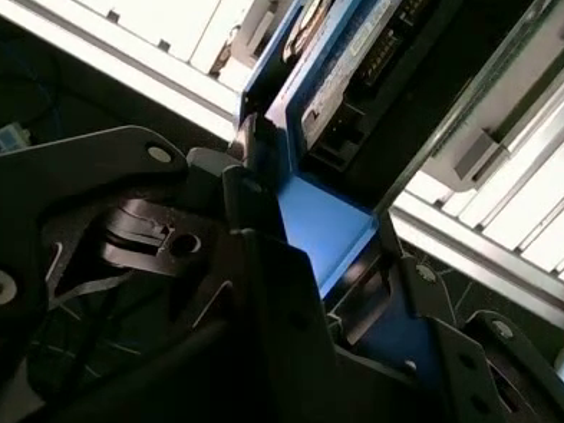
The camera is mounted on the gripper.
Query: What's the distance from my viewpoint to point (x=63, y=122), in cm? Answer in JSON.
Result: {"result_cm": 128.5}
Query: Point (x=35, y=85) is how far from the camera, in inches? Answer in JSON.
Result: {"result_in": 49.1}
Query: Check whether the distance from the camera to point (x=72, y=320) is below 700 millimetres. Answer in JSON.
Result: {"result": false}
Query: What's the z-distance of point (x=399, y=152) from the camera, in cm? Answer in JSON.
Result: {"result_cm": 13.4}
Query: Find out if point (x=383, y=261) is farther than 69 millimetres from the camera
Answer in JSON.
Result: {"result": true}
